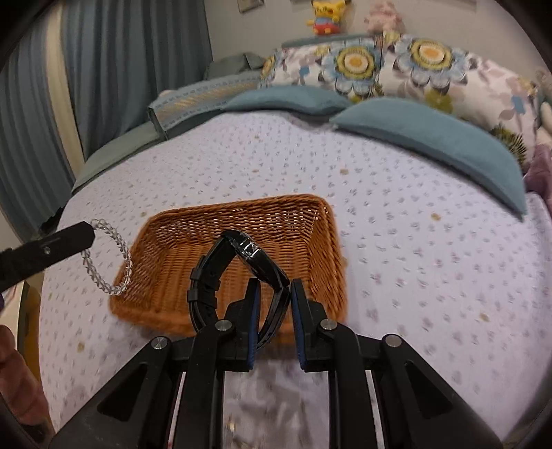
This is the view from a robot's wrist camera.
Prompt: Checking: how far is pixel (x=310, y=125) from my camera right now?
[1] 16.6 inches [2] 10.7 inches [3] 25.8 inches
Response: 3

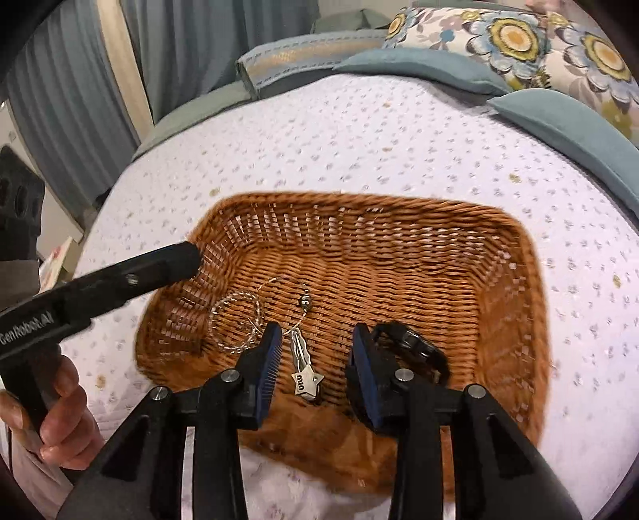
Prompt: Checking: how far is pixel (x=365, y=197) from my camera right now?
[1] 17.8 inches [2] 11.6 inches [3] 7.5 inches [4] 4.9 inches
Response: 3

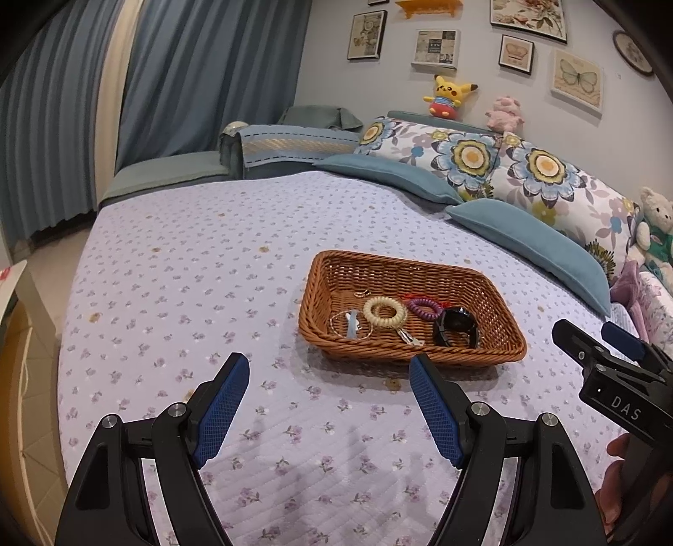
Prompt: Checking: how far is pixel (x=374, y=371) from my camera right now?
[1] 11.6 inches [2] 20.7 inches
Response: 1

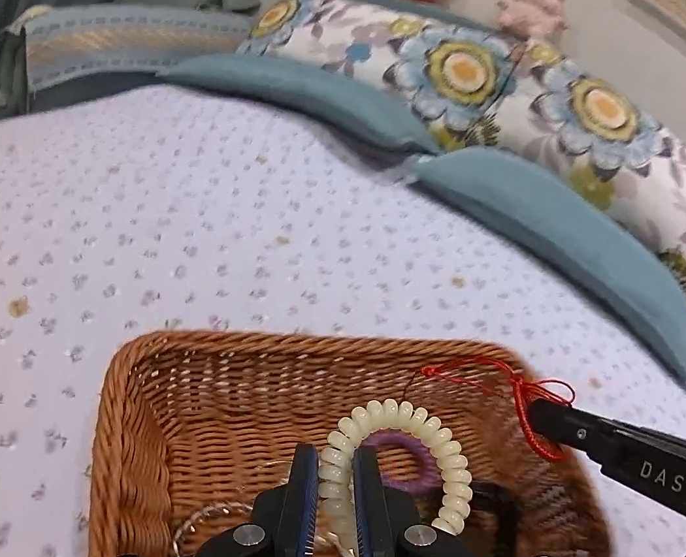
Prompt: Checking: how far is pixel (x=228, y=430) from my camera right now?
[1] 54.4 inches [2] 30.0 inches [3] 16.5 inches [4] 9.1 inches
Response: 4

